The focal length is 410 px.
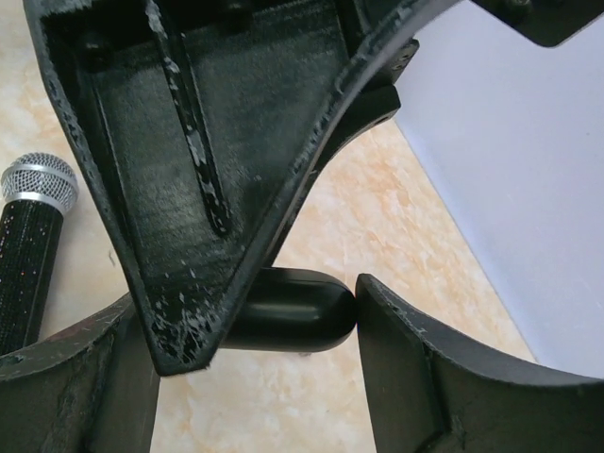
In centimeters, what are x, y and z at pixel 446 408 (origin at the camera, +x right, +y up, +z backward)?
(2.5, -3.2, -7.3)

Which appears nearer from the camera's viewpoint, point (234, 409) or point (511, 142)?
point (234, 409)

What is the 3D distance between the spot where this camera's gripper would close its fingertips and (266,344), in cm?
2.6

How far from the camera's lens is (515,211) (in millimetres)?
574

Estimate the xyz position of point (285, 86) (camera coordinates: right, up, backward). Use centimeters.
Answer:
(-0.4, 3.0, -8.8)

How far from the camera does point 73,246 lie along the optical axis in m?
0.312

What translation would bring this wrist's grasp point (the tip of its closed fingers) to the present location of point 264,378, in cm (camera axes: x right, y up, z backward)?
(-1.8, -10.7, -19.2)

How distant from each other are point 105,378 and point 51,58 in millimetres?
63

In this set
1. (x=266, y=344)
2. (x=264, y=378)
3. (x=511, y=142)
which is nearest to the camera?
(x=266, y=344)

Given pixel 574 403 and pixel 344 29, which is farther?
pixel 344 29

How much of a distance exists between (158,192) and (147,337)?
33 millimetres

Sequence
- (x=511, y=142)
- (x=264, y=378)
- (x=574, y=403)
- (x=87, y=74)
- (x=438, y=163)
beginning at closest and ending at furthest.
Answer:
1. (x=574, y=403)
2. (x=87, y=74)
3. (x=264, y=378)
4. (x=511, y=142)
5. (x=438, y=163)

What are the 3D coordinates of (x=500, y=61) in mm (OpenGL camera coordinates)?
(268, 224, -569)

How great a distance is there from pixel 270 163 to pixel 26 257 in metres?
0.244

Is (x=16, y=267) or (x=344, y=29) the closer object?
(x=344, y=29)

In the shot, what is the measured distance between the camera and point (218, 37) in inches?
3.41

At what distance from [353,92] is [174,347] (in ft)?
0.222

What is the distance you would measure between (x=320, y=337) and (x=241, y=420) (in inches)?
8.85

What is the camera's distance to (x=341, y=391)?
37.2 cm

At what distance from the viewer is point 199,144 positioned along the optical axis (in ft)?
0.279

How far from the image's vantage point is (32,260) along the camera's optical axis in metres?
0.257

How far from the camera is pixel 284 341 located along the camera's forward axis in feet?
0.419

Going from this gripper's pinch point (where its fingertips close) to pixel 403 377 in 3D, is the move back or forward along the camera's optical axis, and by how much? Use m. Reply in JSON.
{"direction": "back", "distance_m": 0.053}

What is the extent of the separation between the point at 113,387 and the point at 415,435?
0.065 meters

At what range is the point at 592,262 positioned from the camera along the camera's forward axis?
512 mm

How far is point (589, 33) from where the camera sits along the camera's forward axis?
0.492m

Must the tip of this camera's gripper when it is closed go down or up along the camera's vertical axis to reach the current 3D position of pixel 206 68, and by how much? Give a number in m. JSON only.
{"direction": "up", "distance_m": 0.056}
